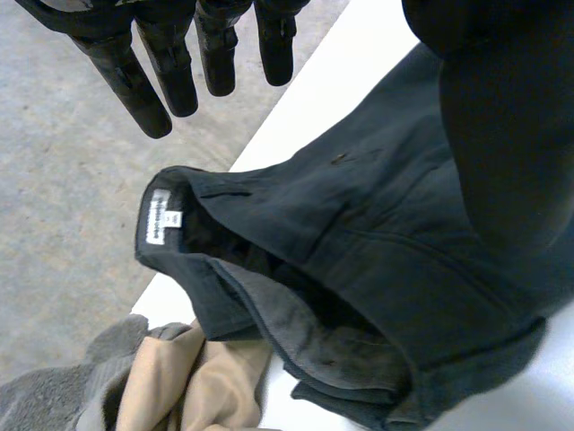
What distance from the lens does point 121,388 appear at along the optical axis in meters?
0.264

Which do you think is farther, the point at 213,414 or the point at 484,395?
the point at 213,414

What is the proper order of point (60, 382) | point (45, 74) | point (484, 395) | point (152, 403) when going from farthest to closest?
point (45, 74)
point (60, 382)
point (152, 403)
point (484, 395)

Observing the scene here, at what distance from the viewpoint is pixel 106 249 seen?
0.617 metres

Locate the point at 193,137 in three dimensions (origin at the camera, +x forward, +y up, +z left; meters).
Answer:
(0.672, 0.154, 0.181)

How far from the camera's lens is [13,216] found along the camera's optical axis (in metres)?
0.547

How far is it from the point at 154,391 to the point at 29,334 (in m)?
0.464

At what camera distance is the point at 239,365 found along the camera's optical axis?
285mm

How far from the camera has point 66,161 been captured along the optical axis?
0.574 metres

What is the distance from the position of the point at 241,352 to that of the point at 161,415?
0.073 meters

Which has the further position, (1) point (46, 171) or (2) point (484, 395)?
(1) point (46, 171)

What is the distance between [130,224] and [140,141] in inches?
5.87

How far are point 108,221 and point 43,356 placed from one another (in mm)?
248

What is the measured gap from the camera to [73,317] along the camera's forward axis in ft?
1.980

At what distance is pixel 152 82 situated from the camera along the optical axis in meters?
0.628

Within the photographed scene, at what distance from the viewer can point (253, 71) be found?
71.8cm

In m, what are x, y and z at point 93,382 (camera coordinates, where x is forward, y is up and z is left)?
(0.325, -0.152, 0.181)

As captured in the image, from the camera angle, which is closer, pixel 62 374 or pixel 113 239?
pixel 62 374

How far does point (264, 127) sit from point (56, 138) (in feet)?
1.192

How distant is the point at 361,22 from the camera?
66.9 centimetres

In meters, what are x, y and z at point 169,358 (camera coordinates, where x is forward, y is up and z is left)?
(0.262, -0.105, 0.089)

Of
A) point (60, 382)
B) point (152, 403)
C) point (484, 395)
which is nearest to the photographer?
point (484, 395)

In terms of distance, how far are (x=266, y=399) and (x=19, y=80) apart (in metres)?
0.584
